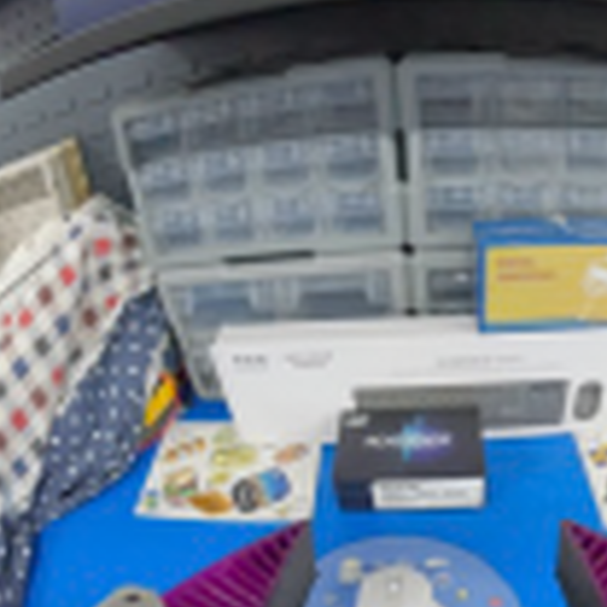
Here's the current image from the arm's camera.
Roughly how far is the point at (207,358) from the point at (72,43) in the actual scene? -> 40.6 centimeters
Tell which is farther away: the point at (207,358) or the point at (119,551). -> the point at (207,358)
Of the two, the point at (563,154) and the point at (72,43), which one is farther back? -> the point at (563,154)
